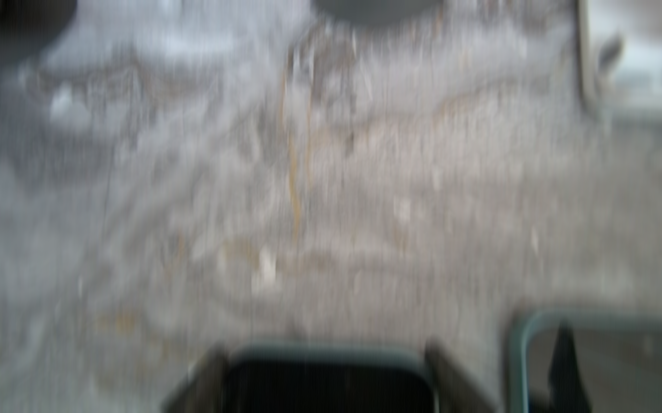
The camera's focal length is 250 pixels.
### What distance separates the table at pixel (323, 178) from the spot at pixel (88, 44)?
12.5 cm

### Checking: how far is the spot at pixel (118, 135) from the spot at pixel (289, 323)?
10.7 cm

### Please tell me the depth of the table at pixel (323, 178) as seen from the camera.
10.8 cm

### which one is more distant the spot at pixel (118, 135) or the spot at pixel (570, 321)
the spot at pixel (118, 135)

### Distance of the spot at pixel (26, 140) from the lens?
11.0 cm

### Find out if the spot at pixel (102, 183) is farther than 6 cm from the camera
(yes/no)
yes

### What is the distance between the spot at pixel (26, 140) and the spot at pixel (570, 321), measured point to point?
22.9 cm

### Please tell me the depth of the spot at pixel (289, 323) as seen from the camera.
9.9 cm

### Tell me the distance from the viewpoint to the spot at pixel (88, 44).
11.8 cm

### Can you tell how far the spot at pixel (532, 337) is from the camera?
8.9 cm

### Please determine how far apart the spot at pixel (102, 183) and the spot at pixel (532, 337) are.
17.7 cm

